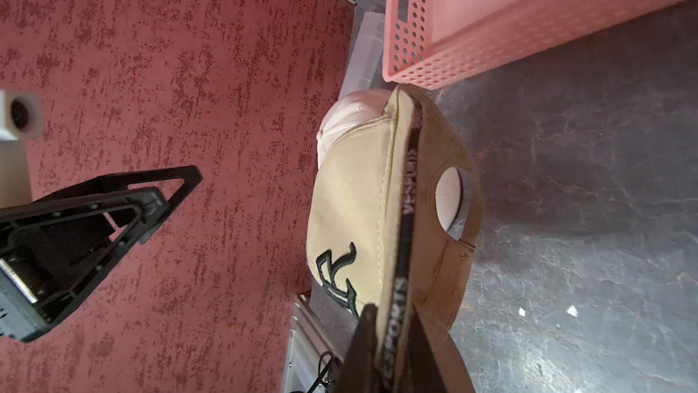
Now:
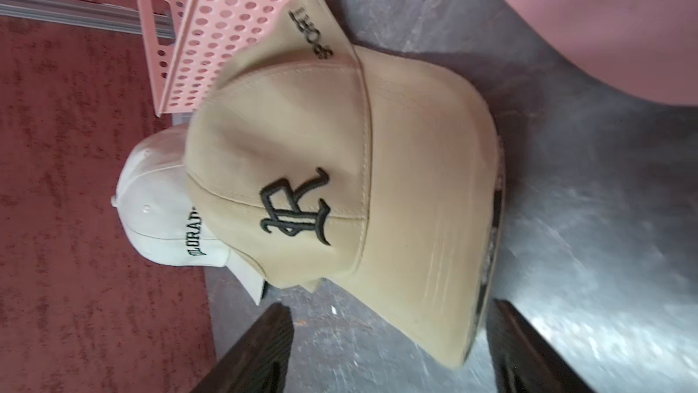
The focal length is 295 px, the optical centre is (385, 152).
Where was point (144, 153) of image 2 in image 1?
[357, 106]
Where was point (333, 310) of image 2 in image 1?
[521, 312]
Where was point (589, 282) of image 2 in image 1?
out of view
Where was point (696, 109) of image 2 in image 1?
out of view
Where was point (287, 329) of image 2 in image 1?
on the gripper
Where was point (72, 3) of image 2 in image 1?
out of view
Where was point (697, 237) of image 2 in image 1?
out of view
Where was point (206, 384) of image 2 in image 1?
on the gripper
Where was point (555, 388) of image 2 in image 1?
on the gripper
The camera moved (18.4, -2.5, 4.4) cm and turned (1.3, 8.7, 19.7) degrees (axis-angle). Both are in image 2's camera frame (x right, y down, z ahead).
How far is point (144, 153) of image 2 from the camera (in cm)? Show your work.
In image 1: (357, 106)
Lens distortion: small
Corrected for the turn = (357, 106) rotated by (-1.3, -8.7, -19.7) degrees = (299, 132)
Disparity in x = 299 − 144 = 155 px
Pixels from centre = 299 − 385 = -86 px
Depth = (focal length × move right − pixels from centre × move ahead) ÷ disparity = (295 × 18.4 − (-86) × 4.4) ÷ 155 = (5428 − (-378.4)) ÷ 155 = 5806.4 ÷ 155 = 37.5 cm
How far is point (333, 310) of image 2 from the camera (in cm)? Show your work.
In image 1: (521, 312)
Lens distortion: small, but non-square pixels can throw off triangulation
Estimated depth ≈ 27.1 cm
